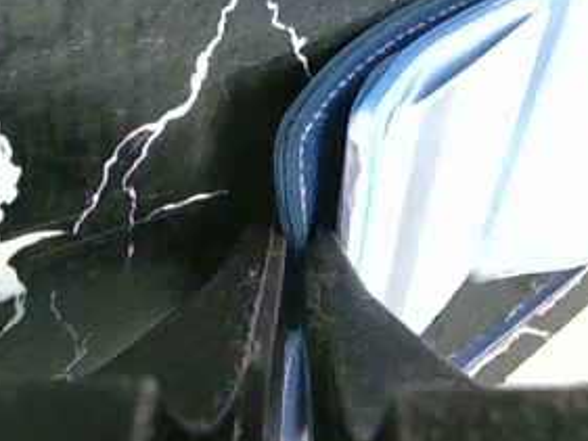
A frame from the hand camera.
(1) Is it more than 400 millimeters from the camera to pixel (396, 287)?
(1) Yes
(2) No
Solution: (2) No
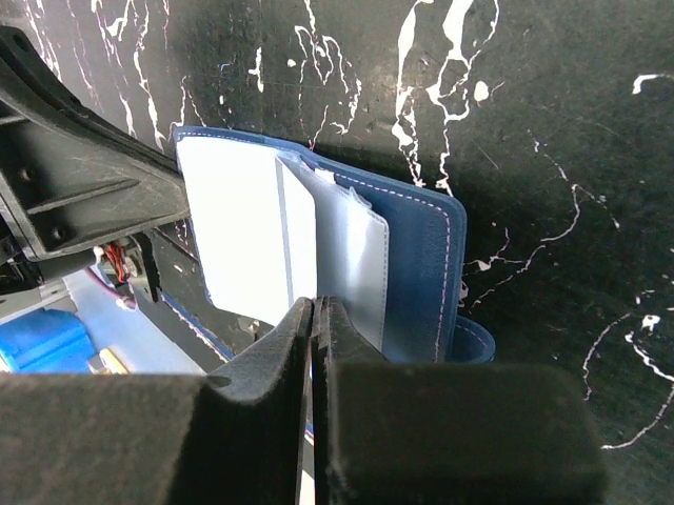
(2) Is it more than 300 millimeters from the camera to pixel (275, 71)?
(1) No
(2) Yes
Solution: (1) No
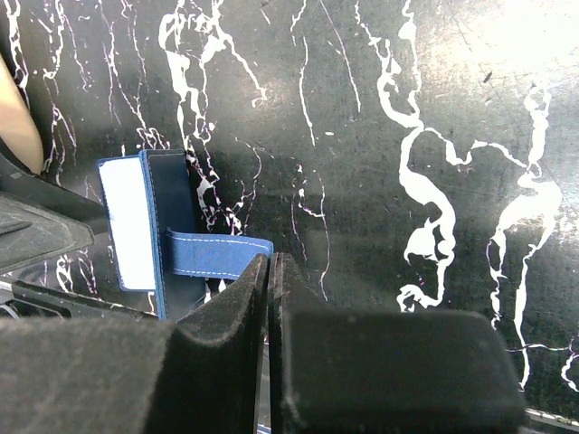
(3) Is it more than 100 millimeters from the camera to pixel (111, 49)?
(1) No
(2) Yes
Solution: (2) Yes
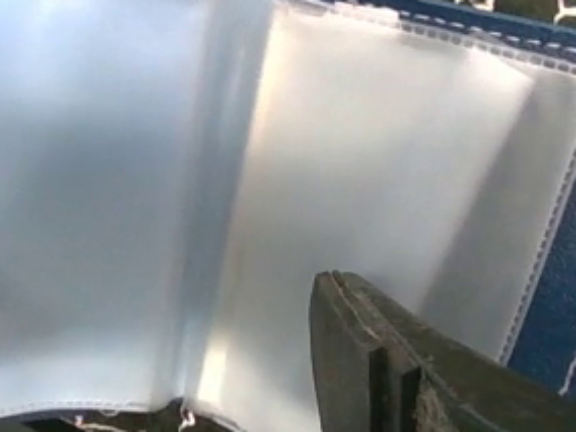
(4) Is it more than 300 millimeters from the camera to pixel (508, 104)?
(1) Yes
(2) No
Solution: (2) No
